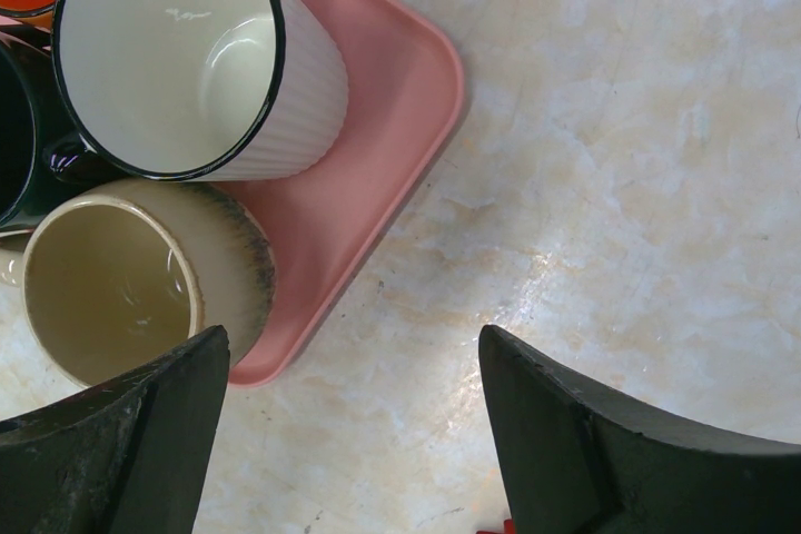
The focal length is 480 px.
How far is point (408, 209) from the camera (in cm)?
25.2
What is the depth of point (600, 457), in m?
0.076
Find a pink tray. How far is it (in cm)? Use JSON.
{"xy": [322, 210], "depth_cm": 26.1}
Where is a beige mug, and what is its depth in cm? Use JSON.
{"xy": [141, 267], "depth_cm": 23.7}
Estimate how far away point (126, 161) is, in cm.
17.4
